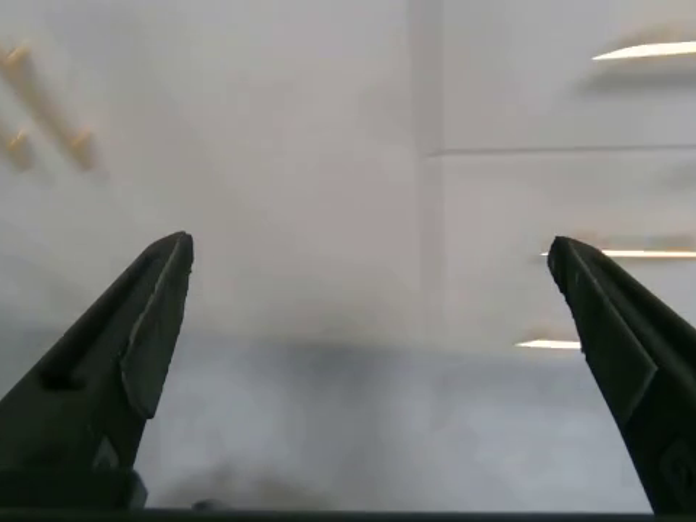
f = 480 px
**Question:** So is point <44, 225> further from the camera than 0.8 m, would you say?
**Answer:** no

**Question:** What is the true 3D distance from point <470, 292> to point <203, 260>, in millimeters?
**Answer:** About 346 mm, straight-line.

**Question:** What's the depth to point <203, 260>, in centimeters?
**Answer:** Looks like 62.2 cm.

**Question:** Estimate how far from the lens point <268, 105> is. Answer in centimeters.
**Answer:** About 41.9 cm.

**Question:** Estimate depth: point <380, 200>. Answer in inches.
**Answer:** About 19.4 in from the camera.

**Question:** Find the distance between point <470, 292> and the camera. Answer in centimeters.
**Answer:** Around 59.6 cm.

